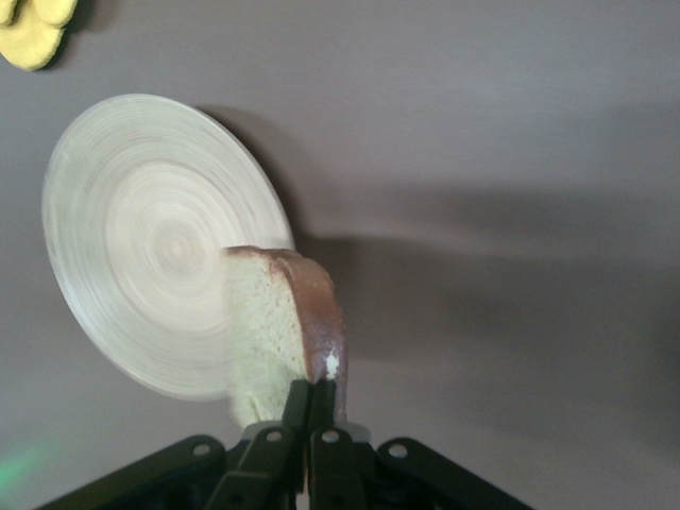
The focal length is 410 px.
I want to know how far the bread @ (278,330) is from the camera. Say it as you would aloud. One hundred sixty-four millimetres.
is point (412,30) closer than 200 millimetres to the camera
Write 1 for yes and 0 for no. 0
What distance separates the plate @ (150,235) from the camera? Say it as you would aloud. Four hundred twenty-eight millimetres.
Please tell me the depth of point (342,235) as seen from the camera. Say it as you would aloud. Three hundred seventy millimetres.
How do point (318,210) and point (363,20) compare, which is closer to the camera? Point (363,20).
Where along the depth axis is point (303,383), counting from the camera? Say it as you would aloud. One hundred fifty-three millimetres.
